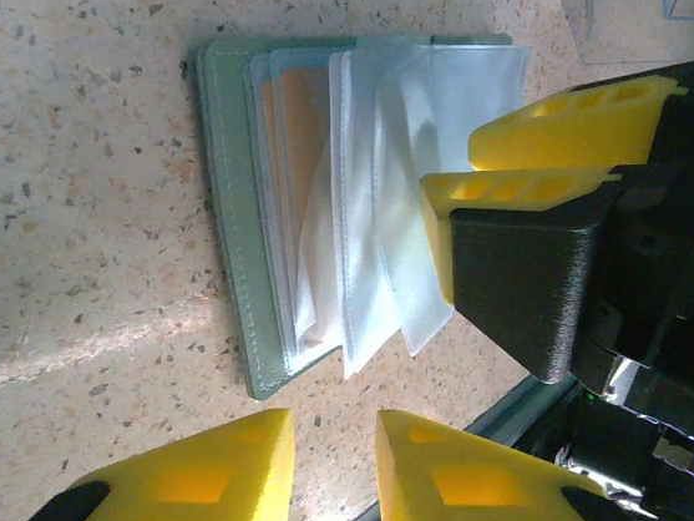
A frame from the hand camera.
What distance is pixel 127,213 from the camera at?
4.5 inches

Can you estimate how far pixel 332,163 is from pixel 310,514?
5.6 inches

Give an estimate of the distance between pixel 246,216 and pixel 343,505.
5.7 inches

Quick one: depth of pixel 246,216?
5.5 inches

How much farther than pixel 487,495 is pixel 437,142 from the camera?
4.5 inches

